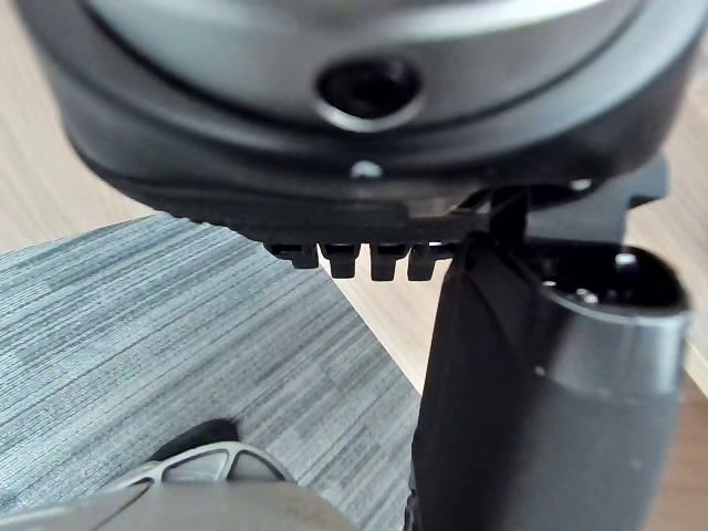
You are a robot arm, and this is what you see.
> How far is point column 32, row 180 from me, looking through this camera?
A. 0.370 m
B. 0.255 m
A. 0.370 m
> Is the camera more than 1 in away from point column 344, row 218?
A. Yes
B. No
A. Yes
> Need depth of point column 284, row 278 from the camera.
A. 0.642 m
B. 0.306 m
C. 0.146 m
A. 0.642 m
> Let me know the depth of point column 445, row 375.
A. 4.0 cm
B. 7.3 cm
B. 7.3 cm
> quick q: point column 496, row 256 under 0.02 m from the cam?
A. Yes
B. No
B. No
